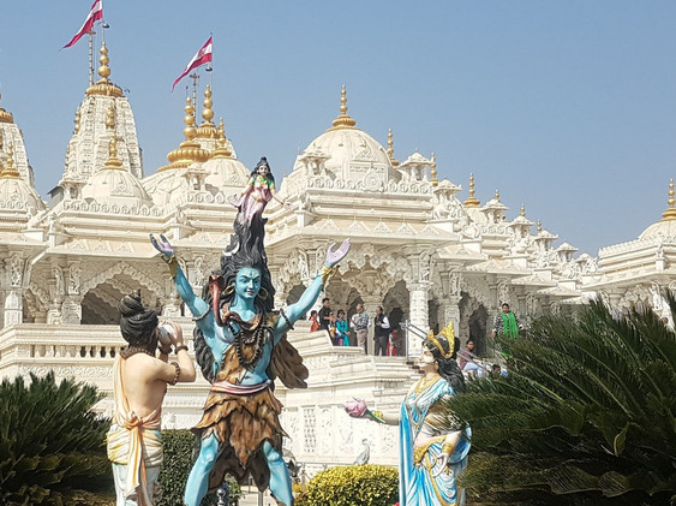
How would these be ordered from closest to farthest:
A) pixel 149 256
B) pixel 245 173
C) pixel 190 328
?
pixel 190 328
pixel 149 256
pixel 245 173

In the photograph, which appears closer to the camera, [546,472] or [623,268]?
[546,472]

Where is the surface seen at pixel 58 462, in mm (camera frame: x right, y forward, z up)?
(-2531, 11383, -1891)

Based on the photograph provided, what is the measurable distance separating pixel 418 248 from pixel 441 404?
25267 mm

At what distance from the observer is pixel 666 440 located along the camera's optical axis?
6.84 meters

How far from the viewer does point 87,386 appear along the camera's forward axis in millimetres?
12910

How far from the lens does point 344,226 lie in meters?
33.3

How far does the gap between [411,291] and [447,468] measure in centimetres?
2571

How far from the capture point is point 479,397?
7871 mm

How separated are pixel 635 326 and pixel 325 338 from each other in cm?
1833

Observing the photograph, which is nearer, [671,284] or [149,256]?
[149,256]

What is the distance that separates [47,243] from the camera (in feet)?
111

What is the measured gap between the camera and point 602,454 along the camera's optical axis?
714 cm

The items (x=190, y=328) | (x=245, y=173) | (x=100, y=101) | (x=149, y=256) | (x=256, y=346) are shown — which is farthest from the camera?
(x=100, y=101)

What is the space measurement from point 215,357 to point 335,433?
14.2 m

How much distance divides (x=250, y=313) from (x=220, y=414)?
816 millimetres

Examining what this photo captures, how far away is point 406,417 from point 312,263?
24.6 m

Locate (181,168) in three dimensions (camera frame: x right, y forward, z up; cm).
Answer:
(-529, 4305, 285)

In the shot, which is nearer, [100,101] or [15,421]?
[15,421]

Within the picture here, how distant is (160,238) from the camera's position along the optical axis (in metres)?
10.0

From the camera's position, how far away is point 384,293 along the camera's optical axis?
116ft

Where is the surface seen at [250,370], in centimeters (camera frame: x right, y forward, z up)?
(-68, 982, -91)

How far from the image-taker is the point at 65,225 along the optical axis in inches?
1362
